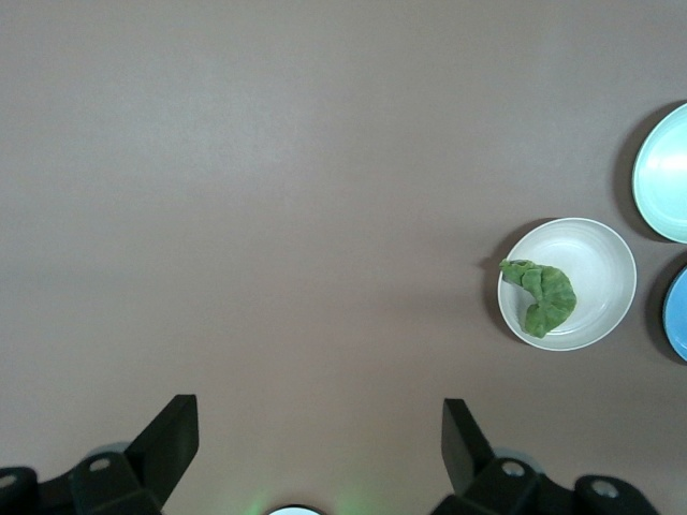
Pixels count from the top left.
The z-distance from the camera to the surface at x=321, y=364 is 0.65 m.
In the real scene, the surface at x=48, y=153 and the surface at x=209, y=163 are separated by 0.24 m, point to point.
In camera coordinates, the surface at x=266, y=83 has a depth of 0.57 m.
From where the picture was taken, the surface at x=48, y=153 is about 0.60 m away.
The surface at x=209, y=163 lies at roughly 0.59 m from the camera.
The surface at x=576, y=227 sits 0.59 m from the camera.
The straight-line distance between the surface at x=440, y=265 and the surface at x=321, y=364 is 0.24 m.
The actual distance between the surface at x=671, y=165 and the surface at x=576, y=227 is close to 0.15 m.
